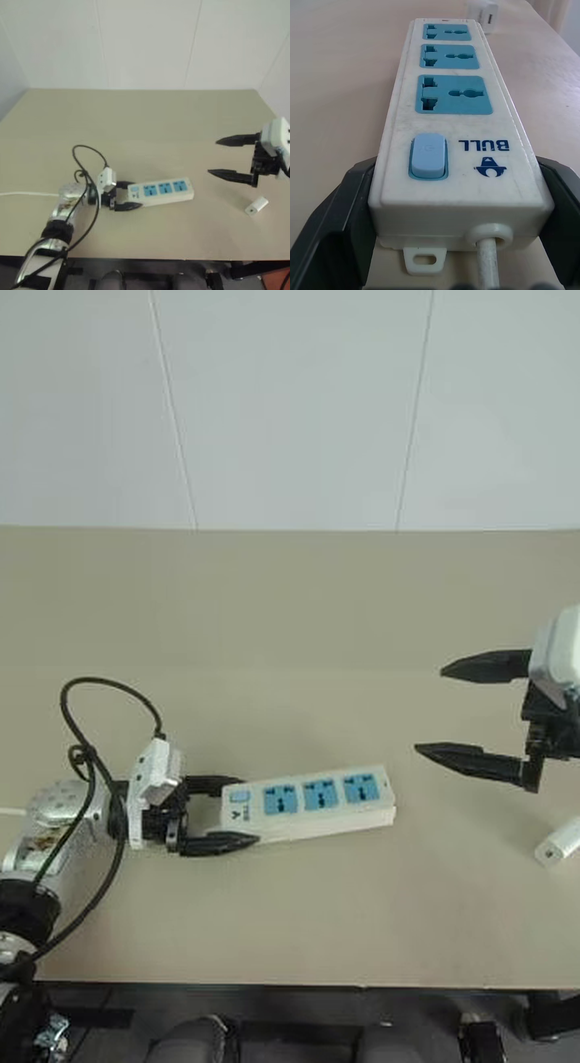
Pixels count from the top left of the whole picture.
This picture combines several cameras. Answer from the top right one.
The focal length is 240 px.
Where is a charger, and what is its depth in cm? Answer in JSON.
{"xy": [484, 13], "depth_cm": 29.5}
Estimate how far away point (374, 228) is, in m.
0.08
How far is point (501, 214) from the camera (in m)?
0.07
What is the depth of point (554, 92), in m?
0.20
